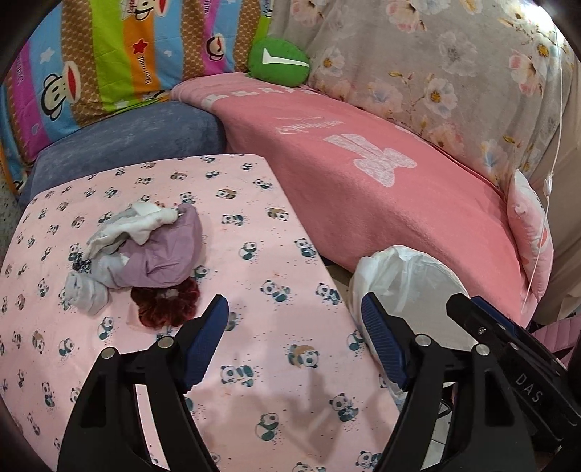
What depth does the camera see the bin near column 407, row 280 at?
382 millimeters
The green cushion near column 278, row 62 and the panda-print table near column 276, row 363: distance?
1266 millimeters
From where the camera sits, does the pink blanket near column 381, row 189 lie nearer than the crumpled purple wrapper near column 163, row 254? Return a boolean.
false
